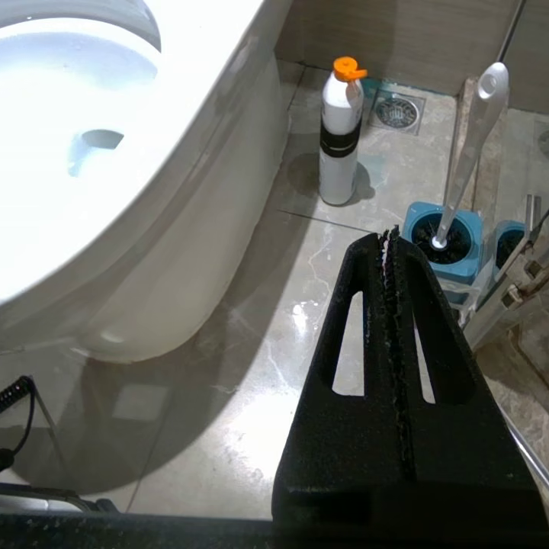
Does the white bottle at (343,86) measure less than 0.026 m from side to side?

Nope.

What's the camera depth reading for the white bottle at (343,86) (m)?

0.648 m.

